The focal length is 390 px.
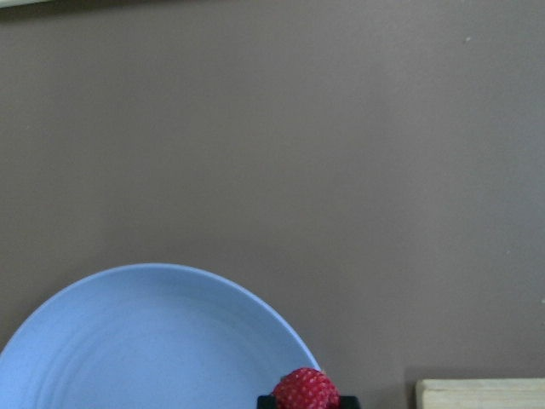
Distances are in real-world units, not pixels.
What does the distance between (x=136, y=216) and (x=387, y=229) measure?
0.566 feet

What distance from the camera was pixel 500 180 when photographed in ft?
0.829

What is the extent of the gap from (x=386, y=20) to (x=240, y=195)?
16.0 cm

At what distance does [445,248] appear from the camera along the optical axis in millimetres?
252

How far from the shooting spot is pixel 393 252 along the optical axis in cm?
25.5

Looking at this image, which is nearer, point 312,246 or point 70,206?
point 312,246

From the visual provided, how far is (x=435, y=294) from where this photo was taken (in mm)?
249

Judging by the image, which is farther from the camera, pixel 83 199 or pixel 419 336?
pixel 83 199

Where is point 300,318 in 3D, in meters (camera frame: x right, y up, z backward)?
(0.017, -0.075, -0.256)

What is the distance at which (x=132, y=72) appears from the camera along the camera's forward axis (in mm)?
293

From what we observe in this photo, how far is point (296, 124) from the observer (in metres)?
0.273

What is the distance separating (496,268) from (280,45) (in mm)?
207

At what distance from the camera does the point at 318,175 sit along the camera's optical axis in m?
0.267

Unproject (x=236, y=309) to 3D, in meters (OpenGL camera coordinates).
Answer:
(-0.023, -0.066, -0.245)

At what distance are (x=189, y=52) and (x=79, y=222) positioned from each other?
0.147 meters

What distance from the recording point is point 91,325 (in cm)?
26.1

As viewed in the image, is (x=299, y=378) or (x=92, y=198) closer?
(x=299, y=378)

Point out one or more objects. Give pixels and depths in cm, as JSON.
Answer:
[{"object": "strawberry", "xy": [305, 389], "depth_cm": 14.3}, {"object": "plate", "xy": [153, 342], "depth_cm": 26.1}]
